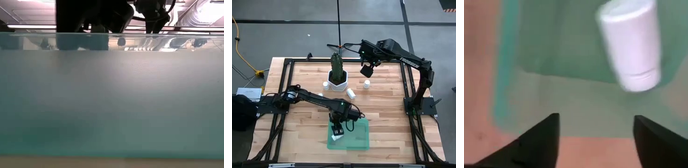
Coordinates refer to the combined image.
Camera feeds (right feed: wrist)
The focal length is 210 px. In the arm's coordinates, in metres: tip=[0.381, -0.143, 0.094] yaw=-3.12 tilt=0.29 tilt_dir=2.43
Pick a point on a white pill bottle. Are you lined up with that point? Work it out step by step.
White pill bottle: at (631, 40)
Spot straight below the gripper: (570, 59)
Offset right in the image ~ 0.044 m
Offset up in the image ~ 0.022 m
Image right, in the arm's axes = (cos(yaw), sin(yaw)) = (cos(-3.12), sin(-3.12)) = (-1.000, -0.022)
Image up, in the arm's axes = (-sin(yaw), cos(yaw)) = (0.022, -1.000)
Move = offset right * image right + offset up * image up = 0.044 * (-1.000, -0.022) + 0.022 * (0.022, -1.000) = (-0.044, -0.023) m
Target = tip + move = (0.381, -0.143) + (-0.044, -0.023) = (0.337, -0.166) m
Length of the move = sqrt((-0.044)**2 + (-0.023)**2) = 0.050 m
Lined up (within 0.02 m)? 0.050 >= 0.02, so no
